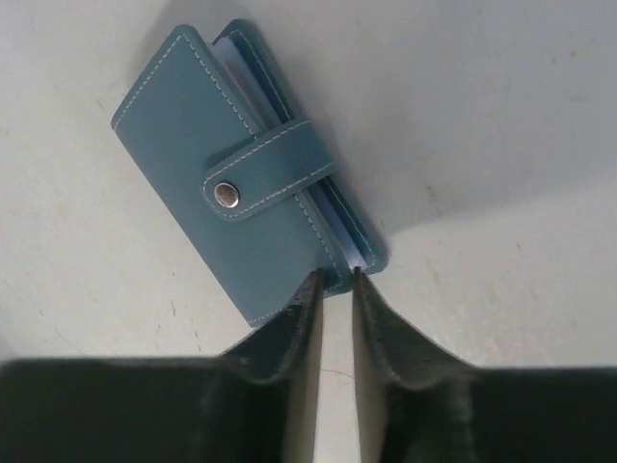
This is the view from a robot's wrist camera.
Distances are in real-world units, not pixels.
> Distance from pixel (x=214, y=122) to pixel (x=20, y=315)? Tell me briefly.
Pixel (x=20, y=315) and pixel (x=214, y=122) are 34 centimetres apart.
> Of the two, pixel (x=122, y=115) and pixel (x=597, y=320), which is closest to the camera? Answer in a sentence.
Of pixel (x=122, y=115) and pixel (x=597, y=320), the one in front from the camera's view is pixel (x=597, y=320).
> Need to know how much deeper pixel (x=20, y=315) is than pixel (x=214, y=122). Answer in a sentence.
Along the depth axis, pixel (x=20, y=315) lies beyond pixel (x=214, y=122) by 24 centimetres.
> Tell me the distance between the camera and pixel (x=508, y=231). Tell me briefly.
The z-distance from the camera to pixel (x=508, y=231) is 13 centimetres.
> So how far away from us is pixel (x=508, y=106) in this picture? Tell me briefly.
The distance between the lens and pixel (x=508, y=106) is 12 centimetres.
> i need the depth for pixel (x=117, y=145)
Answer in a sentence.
Relative to the camera, pixel (x=117, y=145) sits at a depth of 21 centimetres.
